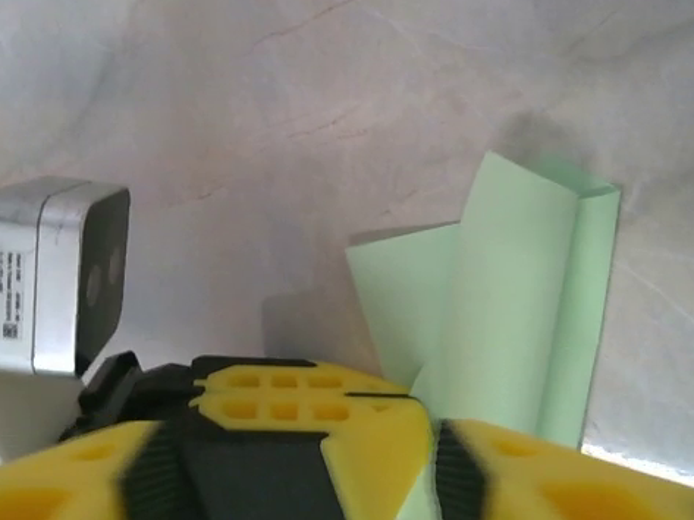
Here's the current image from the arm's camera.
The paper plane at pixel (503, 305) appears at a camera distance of 15.1cm.
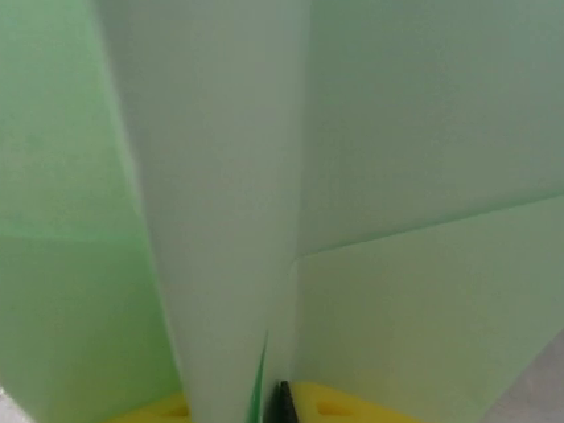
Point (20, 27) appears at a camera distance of 8.2cm.
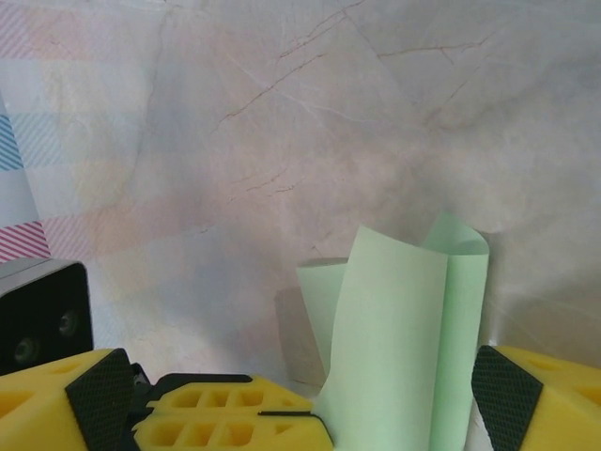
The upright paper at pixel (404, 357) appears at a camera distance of 9.7cm.
